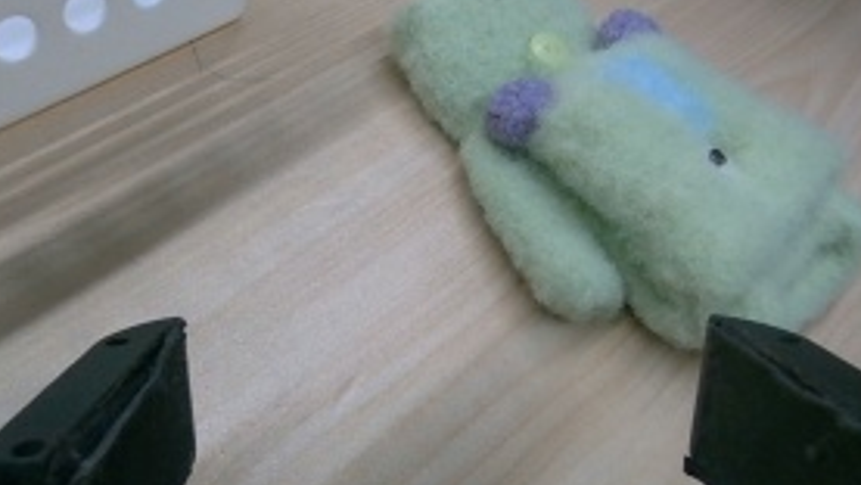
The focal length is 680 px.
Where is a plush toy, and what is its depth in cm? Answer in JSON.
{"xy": [669, 206], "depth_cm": 13.1}
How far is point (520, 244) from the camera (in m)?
0.144
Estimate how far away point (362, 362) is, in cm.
13.1
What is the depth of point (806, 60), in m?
0.213
